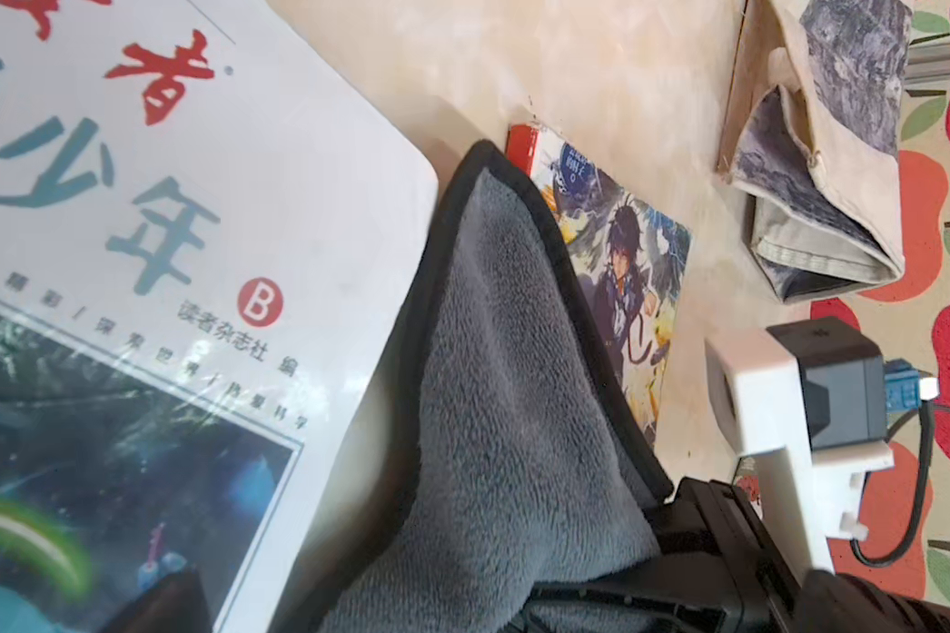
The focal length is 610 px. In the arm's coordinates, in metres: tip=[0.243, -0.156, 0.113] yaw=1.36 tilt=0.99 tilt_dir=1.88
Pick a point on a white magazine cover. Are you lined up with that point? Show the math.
White magazine cover: at (35, 218)
Where the gripper would land if lowered straight down: (248, 480)
Gap right in the image ≈ -0.036 m
Gap up in the image ≈ 0.056 m
Image right, in the arm's axes = (cos(yaw), sin(yaw)) = (cos(1.36), sin(1.36)) = (0.209, 0.978)
Image up, in the arm's axes = (-sin(yaw), cos(yaw)) = (-0.978, 0.209)
Move = gap right × image right + gap up × image up = -0.036 × (0.209, 0.978) + 0.056 × (-0.978, 0.209) = (-0.062, -0.024) m
Goal = tip + move = (0.243, -0.156) + (-0.062, -0.024) = (0.181, -0.180) m
Length of the move = √((-0.062)² + (-0.024)²) = 0.066 m
Lined up (within 0.02 m)? 0.066 ≥ 0.02, so no
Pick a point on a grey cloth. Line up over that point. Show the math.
Grey cloth: at (526, 498)
Where the gripper would land if lowered straight down: (248, 480)
Gap right in the image ≈ 0.077 m
Gap up in the image ≈ -0.024 m
Image right, in the arm's axes = (cos(yaw), sin(yaw)) = (cos(1.36), sin(1.36)) = (0.209, 0.978)
Image up, in the arm's axes = (-sin(yaw), cos(yaw)) = (-0.978, 0.209)
Move = gap right × image right + gap up × image up = 0.077 × (0.209, 0.978) + (-0.024) × (-0.978, 0.209) = (0.040, 0.070) m
Goal = tip + move = (0.243, -0.156) + (0.040, 0.070) = (0.283, -0.086) m
Length of the move = √(0.040² + 0.070²) = 0.081 m
Already lined up (within 0.02 m)? 0.081 ≥ 0.02, so no
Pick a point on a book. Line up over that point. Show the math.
Book: at (629, 248)
Where the gripper would land if lowered straight down: (248, 480)
Gap right in the image ≈ 0.211 m
Gap up in the image ≈ 0.043 m
Image right, in the arm's axes = (cos(yaw), sin(yaw)) = (cos(1.36), sin(1.36)) = (0.209, 0.978)
Image up, in the arm's axes = (-sin(yaw), cos(yaw)) = (-0.978, 0.209)
Move = gap right × image right + gap up × image up = 0.211 × (0.209, 0.978) + 0.043 × (-0.978, 0.209) = (0.002, 0.215) m
Goal = tip + move = (0.243, -0.156) + (0.002, 0.215) = (0.245, 0.059) m
Length of the move = √(0.002² + 0.215²) = 0.215 m
Already lined up (within 0.02 m)? 0.215 ≥ 0.02, so no
